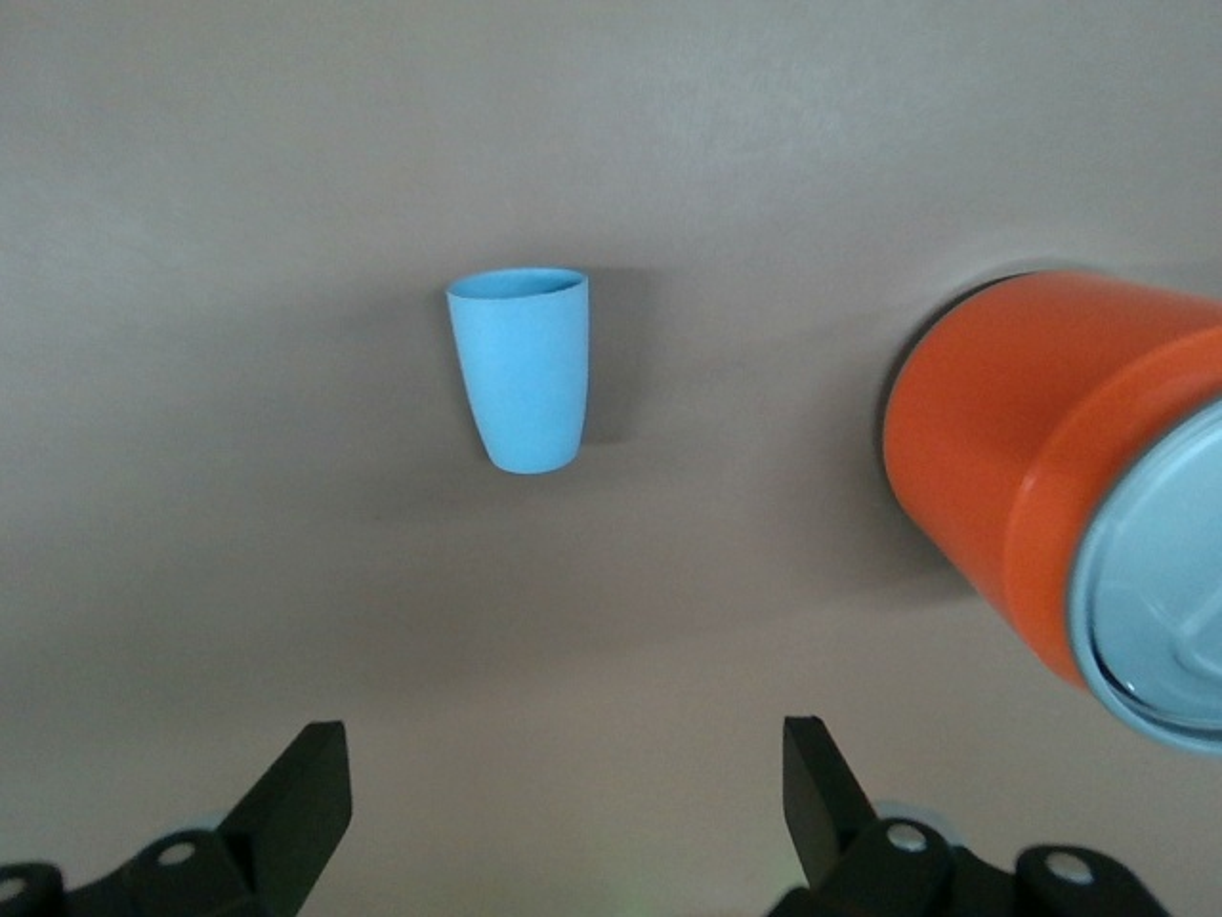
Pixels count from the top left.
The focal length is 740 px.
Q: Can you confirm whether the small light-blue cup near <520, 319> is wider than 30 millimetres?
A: yes
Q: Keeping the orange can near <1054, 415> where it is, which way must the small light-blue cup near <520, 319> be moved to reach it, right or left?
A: right
